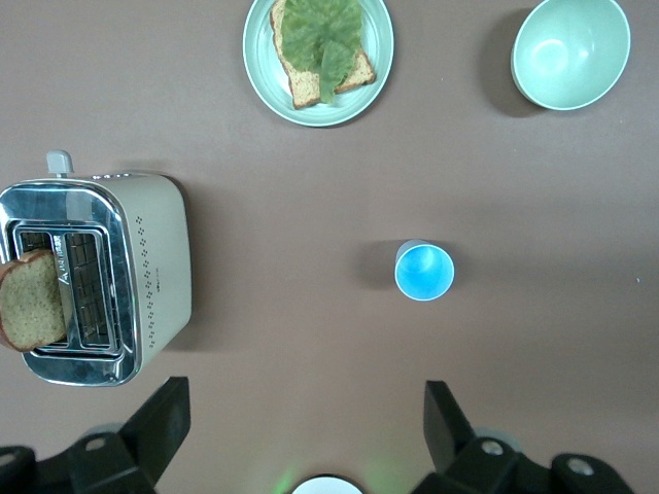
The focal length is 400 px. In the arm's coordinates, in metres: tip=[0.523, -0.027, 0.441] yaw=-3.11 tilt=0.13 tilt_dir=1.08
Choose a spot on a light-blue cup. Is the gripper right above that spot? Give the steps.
Light-blue cup: pixel (424, 272)
Spot straight below the gripper: (344, 234)
Offset right in the picture ≈ 0.117 m
Offset up in the picture ≈ -0.054 m
Picture right, in the arm's axes = (cos(yaw), sin(yaw)) = (cos(-3.11), sin(-3.11)) = (-1.000, -0.032)
Picture up, in the arm's axes = (-sin(yaw), cos(yaw)) = (0.032, -1.000)
Move = offset right × picture right + offset up × picture up = 0.117 × (-1.000, -0.032) + (-0.054) × (0.032, -1.000) = (-0.119, 0.050) m
Target = tip + move = (0.523, -0.027) + (-0.119, 0.050) = (0.404, 0.023) m
Distance to move = √((-0.119)² + 0.050²) = 0.129 m
Lined up (within 0.02 m)? 0.129 ≥ 0.02, so no
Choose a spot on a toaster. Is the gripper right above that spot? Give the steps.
Toaster: pixel (113, 228)
Spot straight below the gripper: (344, 234)
Offset right in the picture ≈ -0.247 m
Offset up in the picture ≈ 0.037 m
Picture right, in the arm's axes = (cos(yaw), sin(yaw)) = (cos(-3.11), sin(-3.11)) = (-1.000, -0.032)
Picture up, in the arm's axes = (-sin(yaw), cos(yaw)) = (0.032, -1.000)
Move = offset right × picture right + offset up × picture up = -0.247 × (-1.000, -0.032) + 0.037 × (0.032, -1.000) = (0.248, -0.029) m
Target = tip + move = (0.523, -0.027) + (0.248, -0.029) = (0.771, -0.056) m
Distance to move = √(0.248² + (-0.029)²) = 0.250 m
Lined up (within 0.02 m)? 0.250 ≥ 0.02, so no
